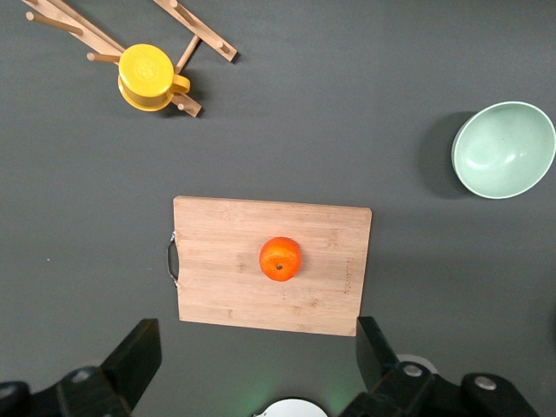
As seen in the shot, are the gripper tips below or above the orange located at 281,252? Below
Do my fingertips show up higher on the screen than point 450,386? Yes
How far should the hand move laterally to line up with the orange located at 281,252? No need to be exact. Right 1 centimeter
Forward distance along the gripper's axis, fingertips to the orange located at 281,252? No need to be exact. Roughly 36 centimeters
